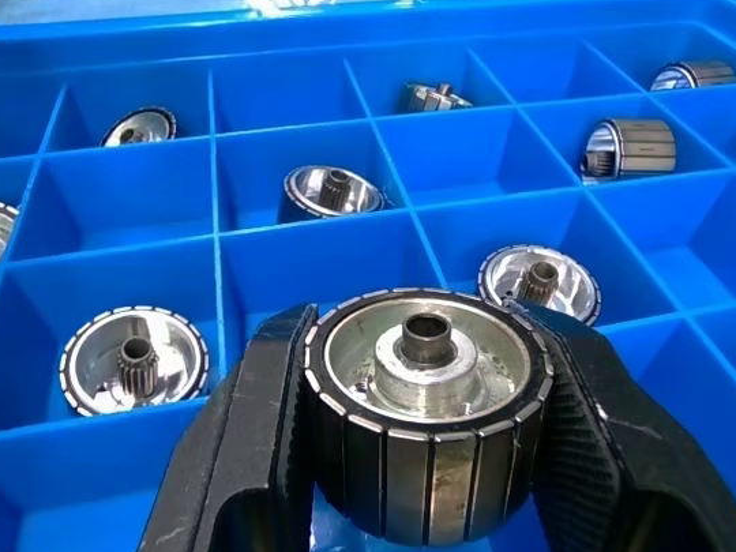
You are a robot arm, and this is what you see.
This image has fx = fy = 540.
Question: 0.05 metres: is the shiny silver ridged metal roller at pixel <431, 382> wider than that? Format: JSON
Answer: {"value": false}

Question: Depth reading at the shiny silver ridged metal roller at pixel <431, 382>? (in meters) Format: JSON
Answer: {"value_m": 0.07}

